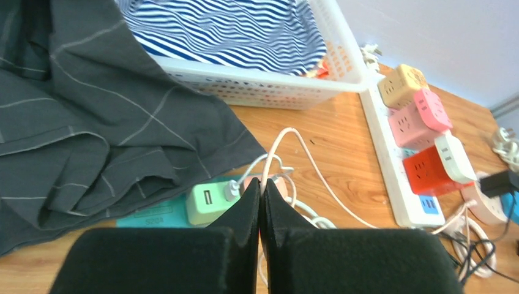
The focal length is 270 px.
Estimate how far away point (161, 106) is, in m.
0.27
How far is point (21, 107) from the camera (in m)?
0.22
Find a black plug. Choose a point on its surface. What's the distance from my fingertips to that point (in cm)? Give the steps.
Where the fingertips would meet: at (262, 182), depth ≈ 14.9 cm
Black plug: at (500, 184), depth ≈ 46.4 cm
Forward = object depth − fingertip depth = 46.4 − 14.9 = 31.5 cm
Right of the fingertips ≈ 42.1 cm
Down from the fingertips ≈ 4.3 cm
Distance = √(forward² + right² + down²) = √(31.5² + 42.1² + 4.3²) = 52.8 cm
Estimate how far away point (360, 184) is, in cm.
40.8
